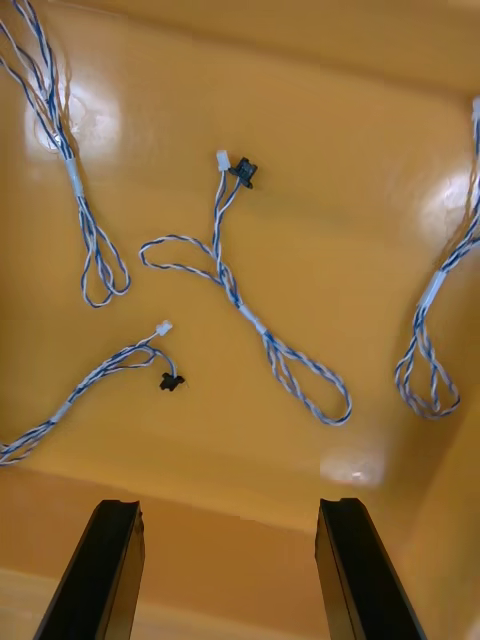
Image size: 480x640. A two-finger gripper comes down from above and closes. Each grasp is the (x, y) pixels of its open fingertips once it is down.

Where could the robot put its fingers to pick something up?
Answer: [[203, 128], [268, 209]]

